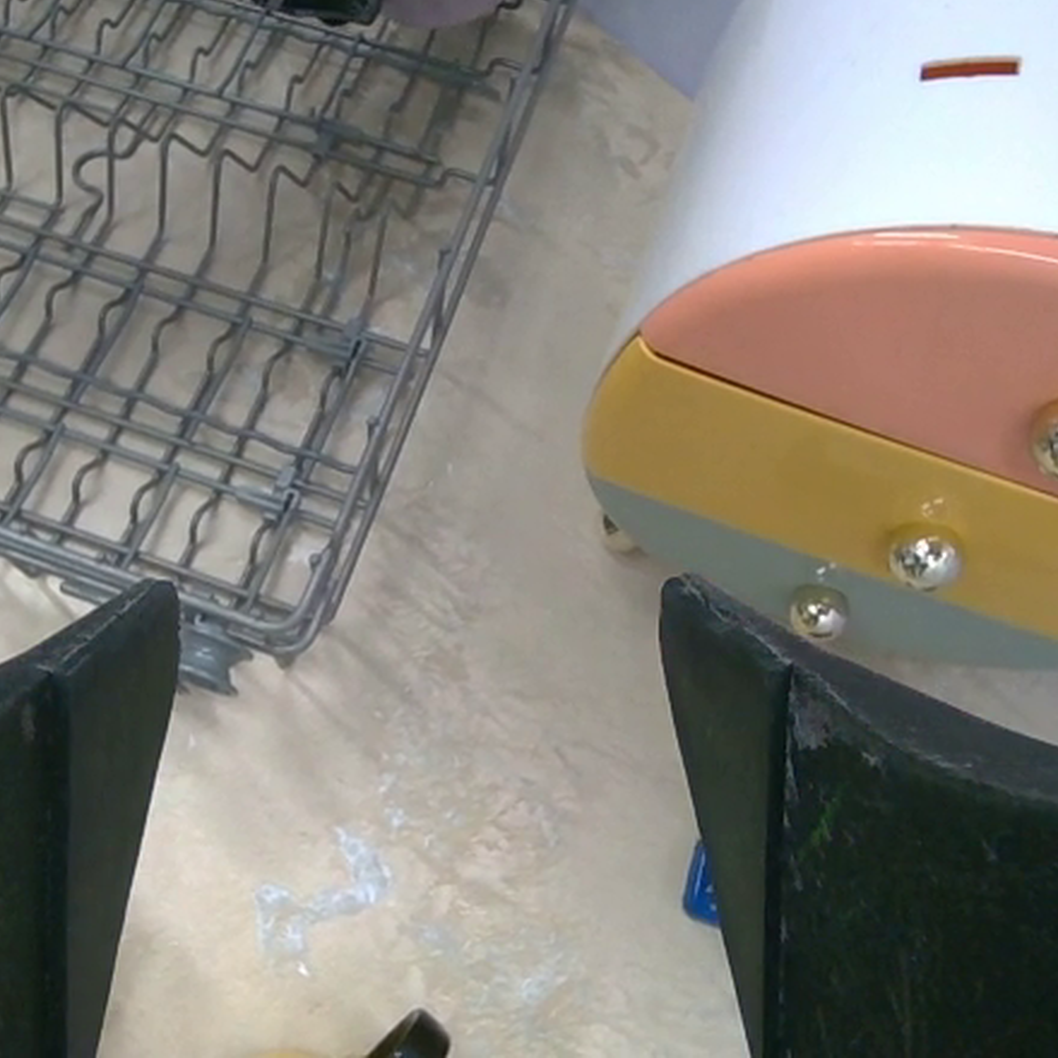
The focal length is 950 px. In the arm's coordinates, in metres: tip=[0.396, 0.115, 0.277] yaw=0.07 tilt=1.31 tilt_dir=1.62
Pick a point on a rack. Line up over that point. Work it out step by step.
Rack: at (85, 294)
Where the gripper would land: (391, 792)
Error right in the picture ~ -0.157 m
Error up in the picture ~ 0.241 m
Picture right, in the arm's axes = (cos(yaw), sin(yaw)) = (cos(0.07), sin(0.07)) = (0.998, 0.070)
Picture up, in the arm's axes = (-sin(yaw), cos(yaw)) = (-0.070, 0.998)
Move = error right * picture right + error up * picture up = -0.157 * (0.998, 0.070) + 0.241 * (-0.070, 0.998) = (-0.174, 0.230) m
New position = tip + move = (0.396, 0.115) + (-0.174, 0.230) = (0.222, 0.345) m
Distance to move = sqrt((-0.174)**2 + 0.230**2) = 0.288 m
Lined up to begin with (within 0.02 m)? 0.288 >= 0.02, so no
